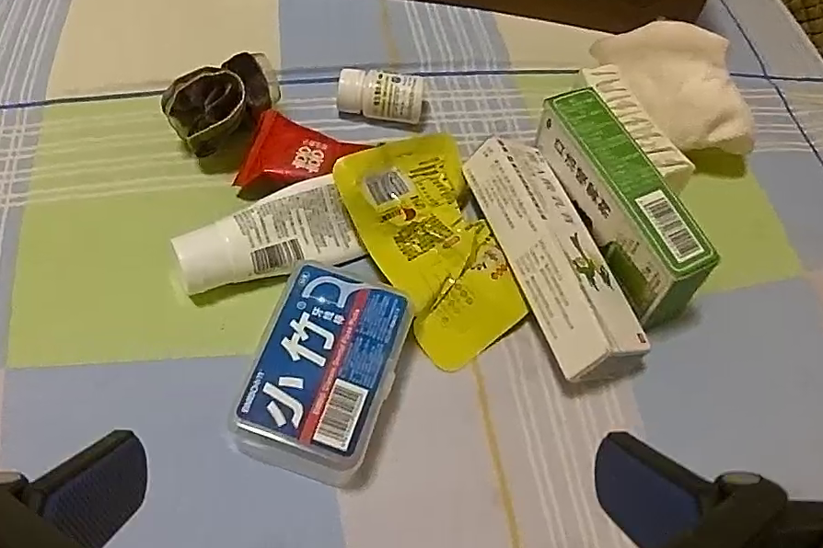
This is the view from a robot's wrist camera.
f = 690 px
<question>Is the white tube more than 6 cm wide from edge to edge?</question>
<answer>No.</answer>
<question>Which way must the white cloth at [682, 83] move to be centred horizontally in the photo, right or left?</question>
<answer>Left.</answer>
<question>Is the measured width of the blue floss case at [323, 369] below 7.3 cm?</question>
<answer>Yes.</answer>
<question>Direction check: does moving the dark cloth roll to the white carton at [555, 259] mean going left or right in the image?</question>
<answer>Right.</answer>
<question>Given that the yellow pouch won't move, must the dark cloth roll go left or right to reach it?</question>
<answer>Right.</answer>
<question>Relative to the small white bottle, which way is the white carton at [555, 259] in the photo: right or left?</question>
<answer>Right.</answer>
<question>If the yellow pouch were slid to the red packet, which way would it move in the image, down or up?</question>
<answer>Up.</answer>
